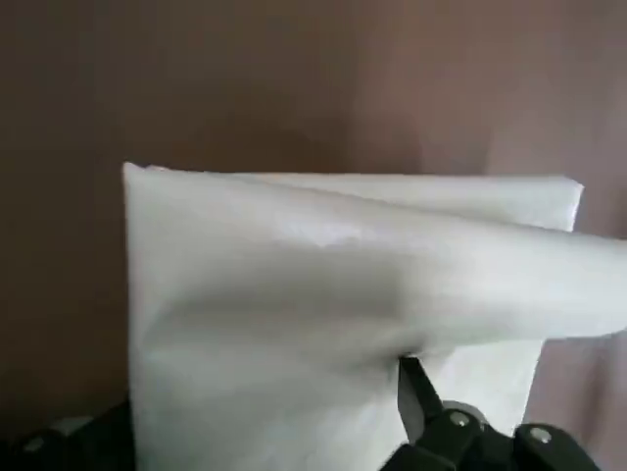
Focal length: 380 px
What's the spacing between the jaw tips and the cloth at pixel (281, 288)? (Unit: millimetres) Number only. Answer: 61
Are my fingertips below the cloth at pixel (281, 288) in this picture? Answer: yes
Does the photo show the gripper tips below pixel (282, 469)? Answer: no
